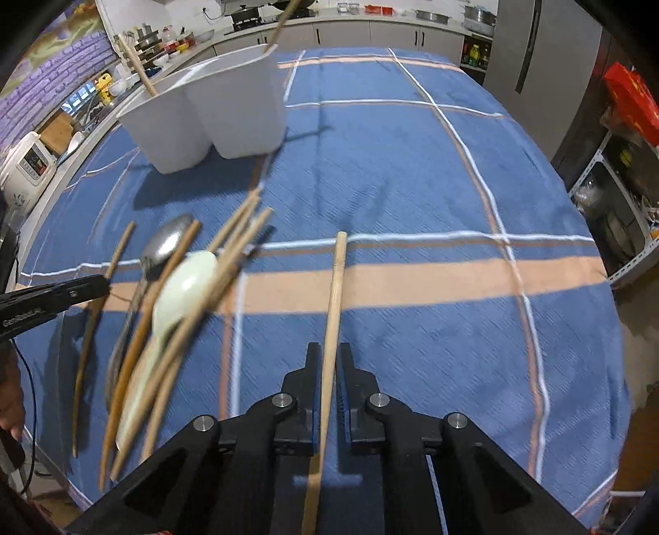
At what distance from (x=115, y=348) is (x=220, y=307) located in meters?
0.102

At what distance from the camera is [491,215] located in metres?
0.155

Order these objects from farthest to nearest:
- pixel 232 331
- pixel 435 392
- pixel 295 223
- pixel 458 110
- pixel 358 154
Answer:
pixel 458 110 → pixel 358 154 → pixel 295 223 → pixel 232 331 → pixel 435 392

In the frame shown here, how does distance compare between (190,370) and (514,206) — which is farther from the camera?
(514,206)

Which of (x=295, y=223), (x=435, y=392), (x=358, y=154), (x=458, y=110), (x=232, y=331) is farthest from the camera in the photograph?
(x=458, y=110)

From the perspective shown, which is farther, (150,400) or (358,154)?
(358,154)

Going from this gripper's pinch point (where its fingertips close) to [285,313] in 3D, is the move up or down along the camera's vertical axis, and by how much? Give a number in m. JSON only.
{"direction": "up", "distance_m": 0.020}

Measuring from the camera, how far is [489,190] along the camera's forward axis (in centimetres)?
16.5

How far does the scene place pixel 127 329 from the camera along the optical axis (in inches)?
5.72

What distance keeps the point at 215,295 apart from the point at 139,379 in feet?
0.261

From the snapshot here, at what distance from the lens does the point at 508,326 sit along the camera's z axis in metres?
0.123

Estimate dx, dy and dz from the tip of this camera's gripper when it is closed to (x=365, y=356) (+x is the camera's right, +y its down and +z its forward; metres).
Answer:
(0.020, 0.001, -0.002)

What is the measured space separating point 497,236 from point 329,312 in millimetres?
130

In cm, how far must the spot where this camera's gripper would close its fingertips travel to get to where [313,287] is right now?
4.0

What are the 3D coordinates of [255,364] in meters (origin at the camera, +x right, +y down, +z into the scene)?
(-0.038, 0.044, 0.131)

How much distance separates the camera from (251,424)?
65 millimetres

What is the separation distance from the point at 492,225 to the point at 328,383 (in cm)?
15.4

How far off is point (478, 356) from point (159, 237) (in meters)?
0.239

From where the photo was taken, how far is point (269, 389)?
0.125 metres

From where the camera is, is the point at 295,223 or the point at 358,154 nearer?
the point at 295,223

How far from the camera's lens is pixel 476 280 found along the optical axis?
137mm

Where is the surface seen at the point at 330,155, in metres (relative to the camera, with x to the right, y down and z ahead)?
(0.004, -0.109, 0.193)

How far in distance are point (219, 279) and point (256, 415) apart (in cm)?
10.0

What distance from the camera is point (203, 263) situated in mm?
152

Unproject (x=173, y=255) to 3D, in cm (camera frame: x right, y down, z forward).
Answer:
(-11.2, -2.1, 16.1)

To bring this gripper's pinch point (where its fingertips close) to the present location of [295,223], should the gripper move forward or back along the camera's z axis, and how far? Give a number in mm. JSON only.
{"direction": "forward", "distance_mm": 37}

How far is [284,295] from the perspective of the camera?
146mm
